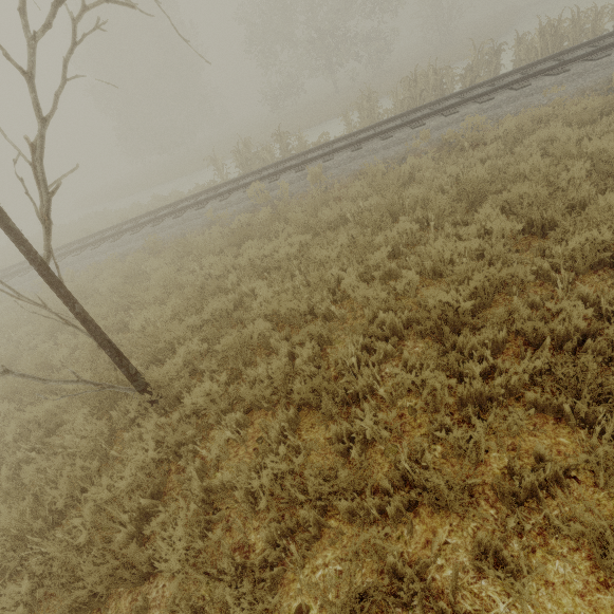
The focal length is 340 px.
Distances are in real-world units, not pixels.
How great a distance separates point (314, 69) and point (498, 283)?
109 ft

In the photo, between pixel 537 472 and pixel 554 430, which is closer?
pixel 537 472

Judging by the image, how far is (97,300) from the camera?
903 cm

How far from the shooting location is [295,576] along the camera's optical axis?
2.89 m

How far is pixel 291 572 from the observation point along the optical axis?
2795 millimetres

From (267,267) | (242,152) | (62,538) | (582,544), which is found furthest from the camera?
(242,152)

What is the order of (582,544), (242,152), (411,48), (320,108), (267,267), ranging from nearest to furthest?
(582,544) → (267,267) → (242,152) → (320,108) → (411,48)

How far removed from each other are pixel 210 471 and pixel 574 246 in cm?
516

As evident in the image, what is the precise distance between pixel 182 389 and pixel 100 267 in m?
8.88

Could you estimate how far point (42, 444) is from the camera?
5.37m

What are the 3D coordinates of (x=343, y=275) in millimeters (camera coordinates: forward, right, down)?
(5580, 605, -520)

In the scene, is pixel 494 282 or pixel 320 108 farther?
pixel 320 108

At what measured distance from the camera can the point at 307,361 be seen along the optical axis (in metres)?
4.64

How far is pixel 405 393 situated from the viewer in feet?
12.7

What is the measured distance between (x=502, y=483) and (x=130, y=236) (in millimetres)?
14086

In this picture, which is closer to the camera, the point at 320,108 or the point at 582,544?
the point at 582,544

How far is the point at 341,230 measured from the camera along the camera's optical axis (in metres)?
7.19

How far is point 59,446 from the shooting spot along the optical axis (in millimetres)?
5109

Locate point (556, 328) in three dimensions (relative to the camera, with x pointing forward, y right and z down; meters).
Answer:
(3.61, 2.64, 0.22)

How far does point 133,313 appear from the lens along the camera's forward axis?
7866 millimetres

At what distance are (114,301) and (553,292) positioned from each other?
361 inches

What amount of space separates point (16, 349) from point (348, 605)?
10.1m

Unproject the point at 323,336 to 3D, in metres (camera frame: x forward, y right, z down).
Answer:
(5.04, 0.25, 0.44)
